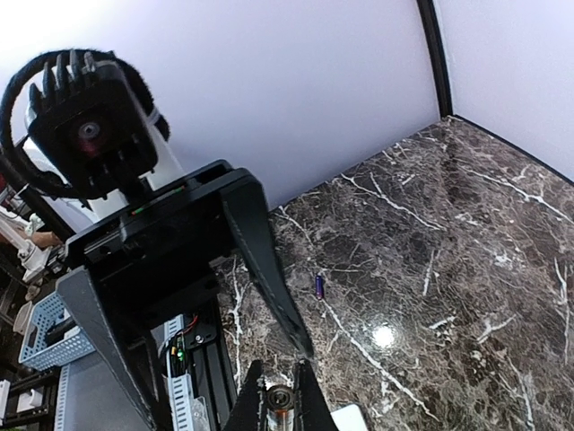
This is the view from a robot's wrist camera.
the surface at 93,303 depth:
0.110 m
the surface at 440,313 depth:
0.381 m
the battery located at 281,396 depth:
0.081 m
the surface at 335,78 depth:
0.621 m
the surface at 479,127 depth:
0.631 m
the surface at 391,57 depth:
0.629 m
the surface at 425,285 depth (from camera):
0.425 m
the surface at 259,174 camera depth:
0.693 m
